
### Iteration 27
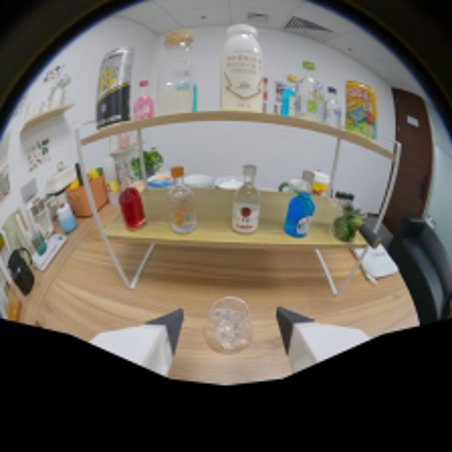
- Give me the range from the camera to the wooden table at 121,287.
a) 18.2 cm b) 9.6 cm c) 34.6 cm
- c
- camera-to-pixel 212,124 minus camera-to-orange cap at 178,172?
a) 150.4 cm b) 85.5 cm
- a
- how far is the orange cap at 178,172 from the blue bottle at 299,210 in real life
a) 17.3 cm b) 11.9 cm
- a
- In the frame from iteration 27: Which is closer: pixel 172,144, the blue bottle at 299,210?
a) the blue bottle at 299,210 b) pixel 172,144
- a

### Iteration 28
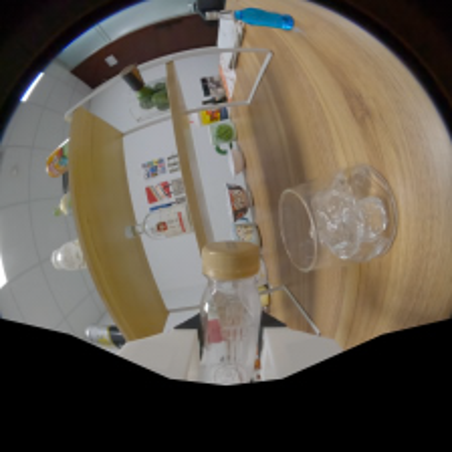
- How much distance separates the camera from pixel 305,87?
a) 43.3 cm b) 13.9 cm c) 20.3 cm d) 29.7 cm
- b
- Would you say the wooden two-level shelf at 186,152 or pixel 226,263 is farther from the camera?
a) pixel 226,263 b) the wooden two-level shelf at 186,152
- b
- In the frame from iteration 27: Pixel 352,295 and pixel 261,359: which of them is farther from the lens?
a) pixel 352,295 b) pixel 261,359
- a
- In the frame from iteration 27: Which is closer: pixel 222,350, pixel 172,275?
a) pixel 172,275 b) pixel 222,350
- b
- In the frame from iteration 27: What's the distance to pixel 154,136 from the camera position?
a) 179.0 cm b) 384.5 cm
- a
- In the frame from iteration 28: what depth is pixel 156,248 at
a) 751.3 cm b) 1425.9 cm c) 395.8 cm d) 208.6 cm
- d
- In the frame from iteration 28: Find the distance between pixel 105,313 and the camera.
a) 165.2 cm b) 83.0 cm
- a
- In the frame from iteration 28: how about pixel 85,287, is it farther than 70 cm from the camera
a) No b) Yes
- b
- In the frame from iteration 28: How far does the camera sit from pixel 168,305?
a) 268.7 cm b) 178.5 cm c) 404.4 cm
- b
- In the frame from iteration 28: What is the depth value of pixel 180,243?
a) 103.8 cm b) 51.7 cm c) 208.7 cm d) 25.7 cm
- c
